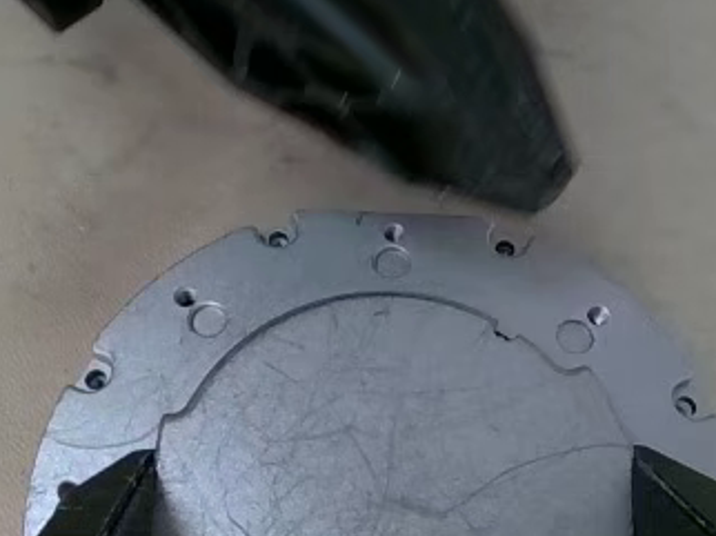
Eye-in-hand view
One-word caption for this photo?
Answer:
Metalwork
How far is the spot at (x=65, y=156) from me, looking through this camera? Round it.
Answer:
7 inches
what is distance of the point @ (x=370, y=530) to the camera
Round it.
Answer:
4 inches
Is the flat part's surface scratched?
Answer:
Yes, it's scratched.
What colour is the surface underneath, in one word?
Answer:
Tan
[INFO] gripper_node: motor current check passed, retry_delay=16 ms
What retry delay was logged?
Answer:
The logged retry delay was 16 ms.
